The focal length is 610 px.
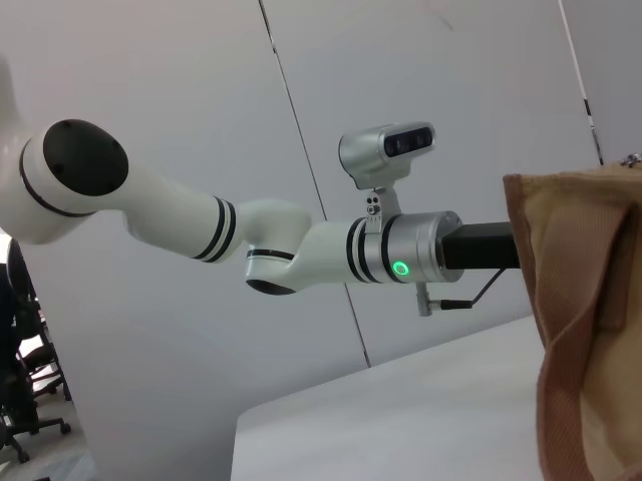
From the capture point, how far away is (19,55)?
0.777 metres

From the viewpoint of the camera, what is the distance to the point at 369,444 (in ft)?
1.973

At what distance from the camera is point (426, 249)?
48.8 cm

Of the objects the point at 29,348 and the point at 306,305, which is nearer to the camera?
the point at 306,305

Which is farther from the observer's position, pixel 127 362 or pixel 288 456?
pixel 127 362

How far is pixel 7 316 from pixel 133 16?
215.1cm

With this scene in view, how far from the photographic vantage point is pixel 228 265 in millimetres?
823

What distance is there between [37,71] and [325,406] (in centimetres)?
55.8

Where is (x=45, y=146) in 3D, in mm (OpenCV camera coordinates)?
(-206, -70, 447)

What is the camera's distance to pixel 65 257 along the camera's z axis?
2.613ft

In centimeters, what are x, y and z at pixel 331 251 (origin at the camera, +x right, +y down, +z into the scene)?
(0.3, 0.8, 54.6)

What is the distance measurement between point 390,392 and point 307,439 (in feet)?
0.406

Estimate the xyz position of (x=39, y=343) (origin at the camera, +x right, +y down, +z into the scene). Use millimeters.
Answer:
(-1351, 474, 2877)

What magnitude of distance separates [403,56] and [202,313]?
0.446 meters

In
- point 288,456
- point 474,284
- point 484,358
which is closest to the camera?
point 288,456

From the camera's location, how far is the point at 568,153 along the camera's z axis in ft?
2.877

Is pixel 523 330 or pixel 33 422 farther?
pixel 33 422

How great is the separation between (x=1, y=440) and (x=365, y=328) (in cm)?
254.9

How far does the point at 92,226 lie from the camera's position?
0.799 metres

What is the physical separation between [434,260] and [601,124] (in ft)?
1.690

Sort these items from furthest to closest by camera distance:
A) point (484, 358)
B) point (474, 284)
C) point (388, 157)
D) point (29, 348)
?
1. point (29, 348)
2. point (474, 284)
3. point (484, 358)
4. point (388, 157)

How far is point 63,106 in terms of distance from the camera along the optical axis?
2.583ft

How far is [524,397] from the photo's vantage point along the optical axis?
2.001 feet
